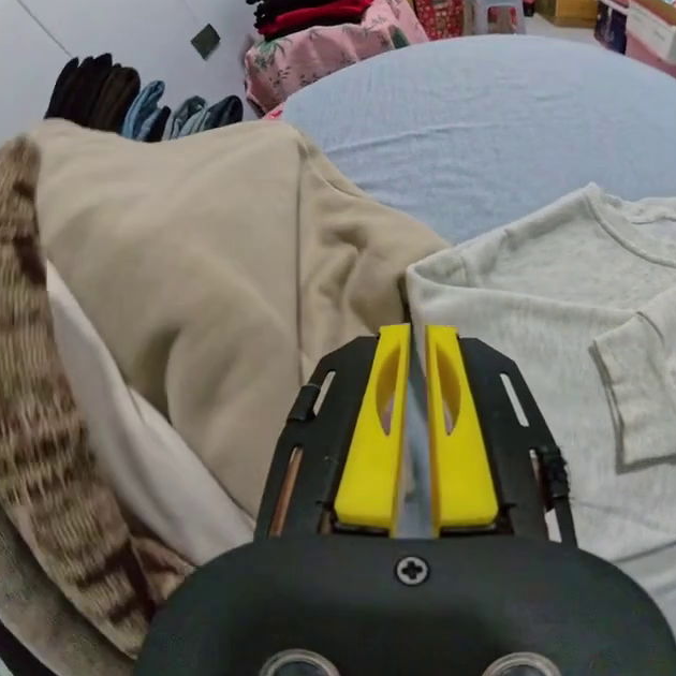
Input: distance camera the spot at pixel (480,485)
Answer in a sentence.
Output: It's 2.4 inches away.
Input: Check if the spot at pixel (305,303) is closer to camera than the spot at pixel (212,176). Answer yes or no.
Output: no
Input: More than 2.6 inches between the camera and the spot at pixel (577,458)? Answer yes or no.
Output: yes
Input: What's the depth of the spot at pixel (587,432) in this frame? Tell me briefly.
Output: Maybe 6.6 inches.
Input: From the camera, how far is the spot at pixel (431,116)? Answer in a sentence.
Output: It's about 12.6 inches away.
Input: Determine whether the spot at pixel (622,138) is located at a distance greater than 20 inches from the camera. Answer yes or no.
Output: no
